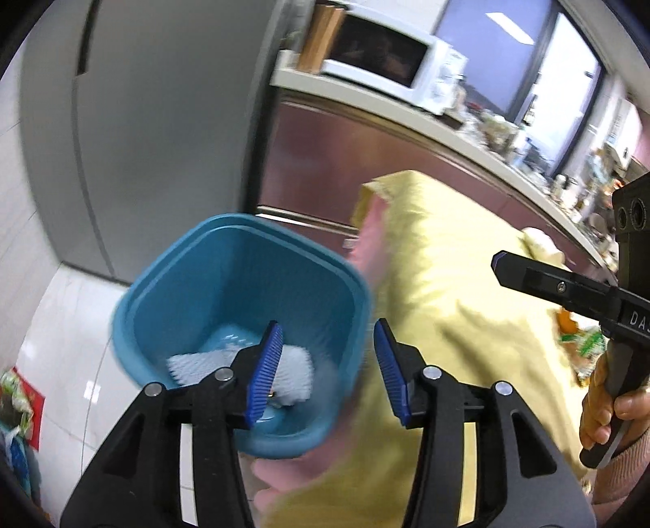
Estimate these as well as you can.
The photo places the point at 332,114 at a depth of 47.7 centimeters.
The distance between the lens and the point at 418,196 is 30.0 centimeters.
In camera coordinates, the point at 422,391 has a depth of 7.0 centimeters.
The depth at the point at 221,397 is 6.2 centimeters.
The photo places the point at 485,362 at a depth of 13.7 centimeters.
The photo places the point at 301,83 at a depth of 41.9 centimeters.
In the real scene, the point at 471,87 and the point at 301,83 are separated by 106.8 centimeters, point to point.
